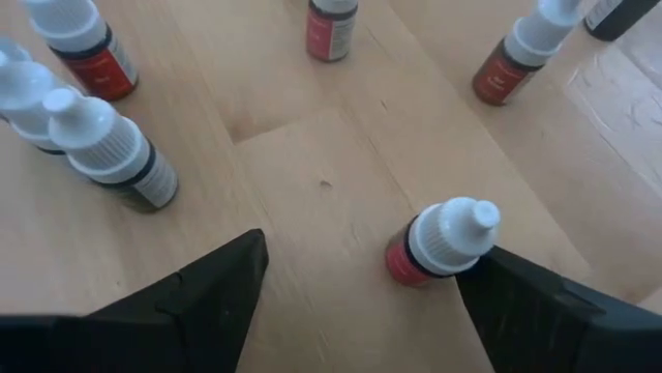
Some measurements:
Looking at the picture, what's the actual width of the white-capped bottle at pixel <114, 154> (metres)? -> Close to 0.016 m.
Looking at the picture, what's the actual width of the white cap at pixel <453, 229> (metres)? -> Close to 0.022 m.
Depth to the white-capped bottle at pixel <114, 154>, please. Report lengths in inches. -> The depth is 3.1 in.
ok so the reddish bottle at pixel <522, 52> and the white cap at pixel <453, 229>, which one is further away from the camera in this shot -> The reddish bottle is the more distant one.
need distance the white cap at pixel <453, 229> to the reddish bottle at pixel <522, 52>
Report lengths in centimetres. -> My estimate is 7.8 cm.
